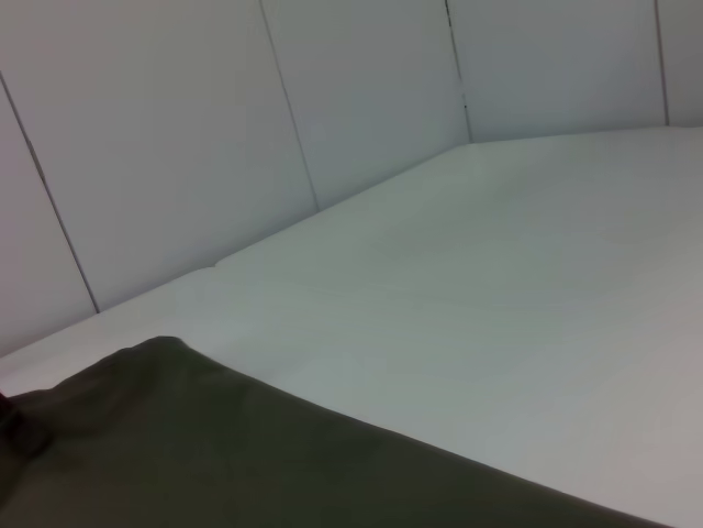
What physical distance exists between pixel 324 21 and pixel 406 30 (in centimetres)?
18.3

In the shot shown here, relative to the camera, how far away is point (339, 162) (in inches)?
44.69

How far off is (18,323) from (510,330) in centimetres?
61.3

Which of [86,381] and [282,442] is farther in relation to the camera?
[86,381]

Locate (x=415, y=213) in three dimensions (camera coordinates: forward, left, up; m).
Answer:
(0.942, -0.082, 0.074)

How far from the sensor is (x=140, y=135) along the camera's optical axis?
0.904 m

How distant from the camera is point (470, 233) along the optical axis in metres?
0.790

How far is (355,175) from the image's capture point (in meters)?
1.162

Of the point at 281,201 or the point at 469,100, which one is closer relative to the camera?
the point at 281,201

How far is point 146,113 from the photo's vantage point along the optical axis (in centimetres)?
90.7

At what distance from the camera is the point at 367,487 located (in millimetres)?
383

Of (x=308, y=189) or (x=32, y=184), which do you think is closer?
(x=32, y=184)

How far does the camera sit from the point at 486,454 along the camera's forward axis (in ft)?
1.282

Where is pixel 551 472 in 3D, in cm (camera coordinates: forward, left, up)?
(36.3, -10.5, -11.2)

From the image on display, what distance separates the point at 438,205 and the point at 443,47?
1.445 ft

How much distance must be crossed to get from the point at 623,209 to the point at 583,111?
0.432 metres

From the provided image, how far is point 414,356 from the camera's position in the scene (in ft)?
1.743
